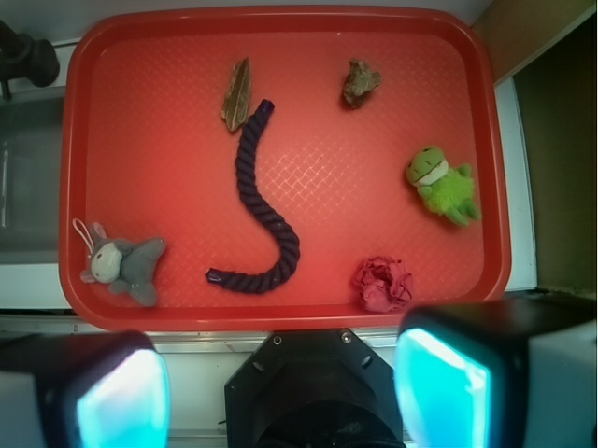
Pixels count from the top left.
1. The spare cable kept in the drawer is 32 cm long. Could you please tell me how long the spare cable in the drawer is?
32 cm.
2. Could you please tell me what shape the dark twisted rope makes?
The rope curves in an S-like shape.
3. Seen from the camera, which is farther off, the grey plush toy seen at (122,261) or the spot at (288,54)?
The spot at (288,54).
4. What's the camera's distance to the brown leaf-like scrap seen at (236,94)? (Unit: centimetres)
Around 27.1 centimetres.
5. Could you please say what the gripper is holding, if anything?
The gripper isn't holding anything.
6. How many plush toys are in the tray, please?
Two plush toys.
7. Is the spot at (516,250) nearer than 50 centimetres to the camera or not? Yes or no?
Yes.
